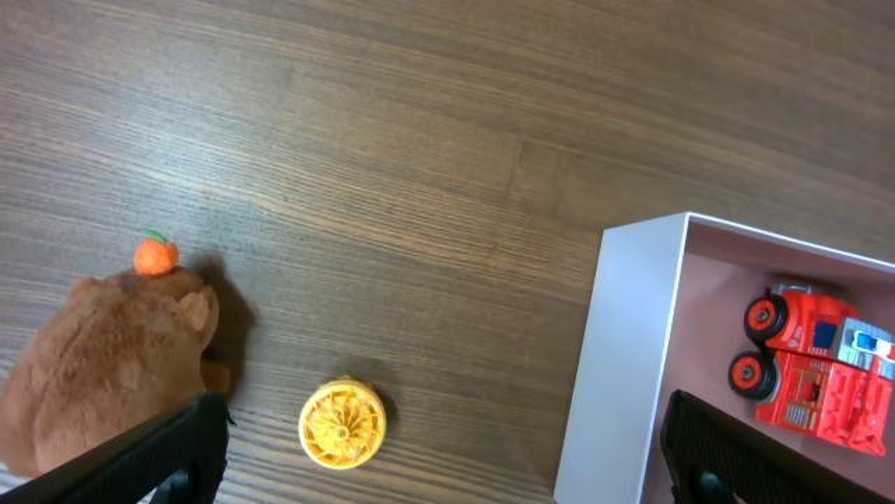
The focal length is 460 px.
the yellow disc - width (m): 0.05
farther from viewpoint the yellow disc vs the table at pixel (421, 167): table
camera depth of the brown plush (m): 0.20
